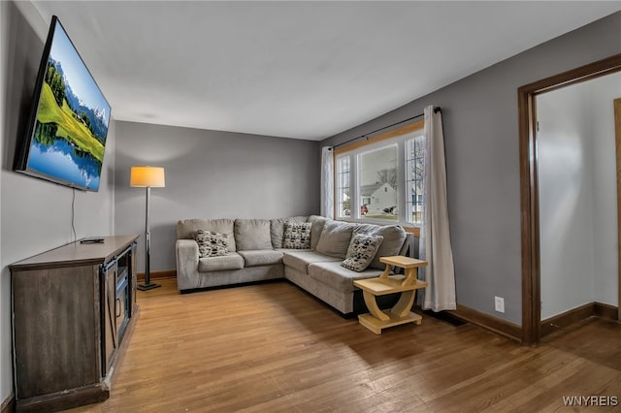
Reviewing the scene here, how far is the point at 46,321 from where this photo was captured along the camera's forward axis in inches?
61.4

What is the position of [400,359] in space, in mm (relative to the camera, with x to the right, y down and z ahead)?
(651, 1109, 2098)

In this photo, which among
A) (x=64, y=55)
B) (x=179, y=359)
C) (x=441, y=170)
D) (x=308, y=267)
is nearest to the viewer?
(x=64, y=55)

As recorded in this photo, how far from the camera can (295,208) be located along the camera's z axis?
5324mm

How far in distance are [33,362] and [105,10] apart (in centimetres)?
208

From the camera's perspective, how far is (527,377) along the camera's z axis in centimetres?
186

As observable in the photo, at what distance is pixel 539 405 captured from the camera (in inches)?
63.0

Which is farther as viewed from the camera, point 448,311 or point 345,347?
point 448,311

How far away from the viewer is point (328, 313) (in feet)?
9.76

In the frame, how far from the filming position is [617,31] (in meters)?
1.81

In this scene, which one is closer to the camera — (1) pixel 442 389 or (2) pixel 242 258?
(1) pixel 442 389

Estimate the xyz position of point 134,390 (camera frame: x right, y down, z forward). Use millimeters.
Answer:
(-1060, 1107, 1740)

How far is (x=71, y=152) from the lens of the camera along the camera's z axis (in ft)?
6.67

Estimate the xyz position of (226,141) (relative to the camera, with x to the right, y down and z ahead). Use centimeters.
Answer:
(-139, -109, 479)

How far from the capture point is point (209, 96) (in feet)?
10.5

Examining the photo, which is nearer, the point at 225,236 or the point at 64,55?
the point at 64,55

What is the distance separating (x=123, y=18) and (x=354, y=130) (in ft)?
10.6

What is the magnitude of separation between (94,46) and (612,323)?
198 inches

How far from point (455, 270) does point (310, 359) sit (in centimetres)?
168

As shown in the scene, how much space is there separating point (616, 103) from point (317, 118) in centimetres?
311

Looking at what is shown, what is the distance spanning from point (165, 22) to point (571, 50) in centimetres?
281

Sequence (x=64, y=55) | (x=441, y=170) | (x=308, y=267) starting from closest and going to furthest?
1. (x=64, y=55)
2. (x=441, y=170)
3. (x=308, y=267)

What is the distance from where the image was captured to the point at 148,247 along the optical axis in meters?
4.01
